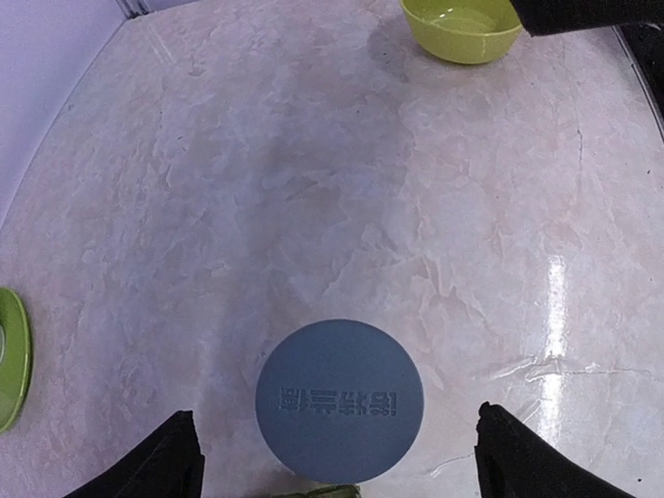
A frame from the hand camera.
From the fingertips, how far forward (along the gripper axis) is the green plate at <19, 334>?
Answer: ~12.9 cm.
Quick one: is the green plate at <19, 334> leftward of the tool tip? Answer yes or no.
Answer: Yes.
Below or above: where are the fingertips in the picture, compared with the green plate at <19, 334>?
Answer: Below.
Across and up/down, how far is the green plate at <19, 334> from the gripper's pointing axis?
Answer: 29.8 cm to the left / 9.5 cm down.
